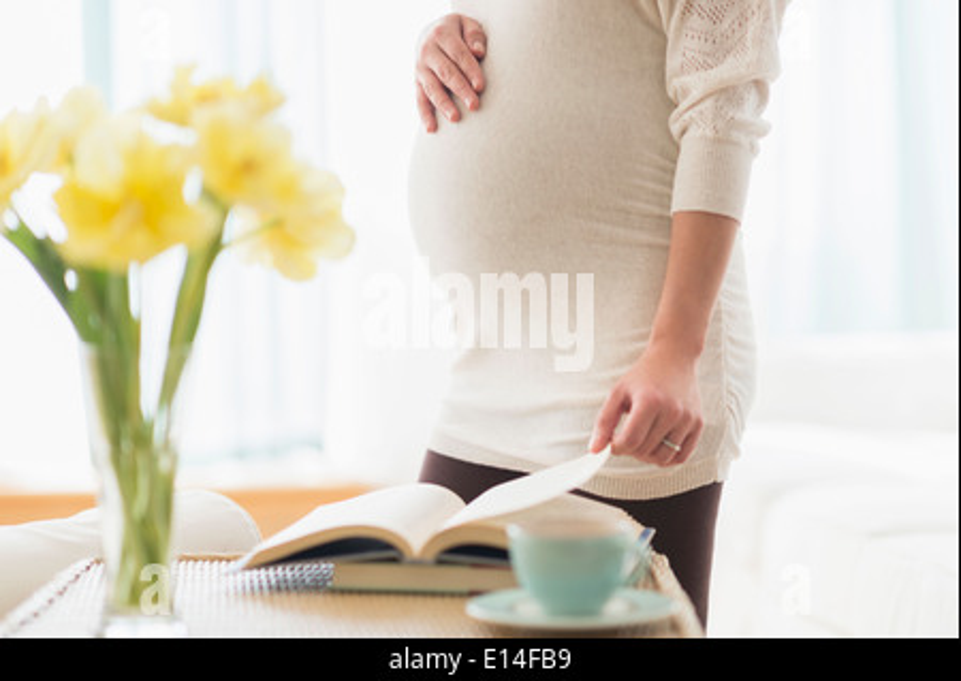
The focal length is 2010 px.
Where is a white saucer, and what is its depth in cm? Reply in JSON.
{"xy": [539, 620], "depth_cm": 145.5}
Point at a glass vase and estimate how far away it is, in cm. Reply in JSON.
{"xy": [135, 489], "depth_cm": 144.1}
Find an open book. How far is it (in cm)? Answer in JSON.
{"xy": [430, 530], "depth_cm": 167.3}
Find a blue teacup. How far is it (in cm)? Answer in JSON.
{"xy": [577, 562], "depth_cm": 145.0}
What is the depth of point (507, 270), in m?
2.104
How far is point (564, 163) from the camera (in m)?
2.067
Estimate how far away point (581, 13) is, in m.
2.073
